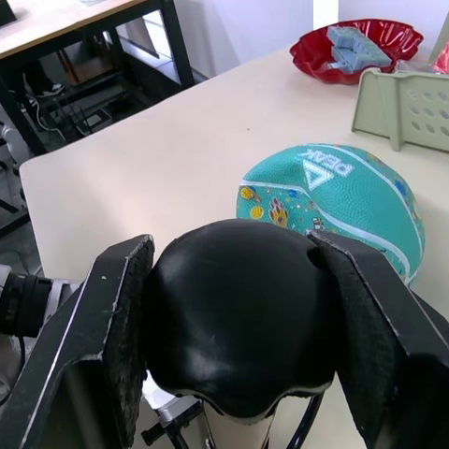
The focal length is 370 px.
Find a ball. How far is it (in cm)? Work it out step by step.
Location: (338, 189)
Endpoints: (256, 166), (424, 232)
Apparent size = √((424 - 256)² + (232 - 166)²) = 180 px
Physical size ≈ 15.8 cm
Distance from the camera = focal length × physical size / apparent size = 370 × 15.8 / 180 = 32.5 cm
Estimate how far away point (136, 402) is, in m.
0.073
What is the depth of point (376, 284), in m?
0.066
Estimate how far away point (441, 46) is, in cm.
57.4
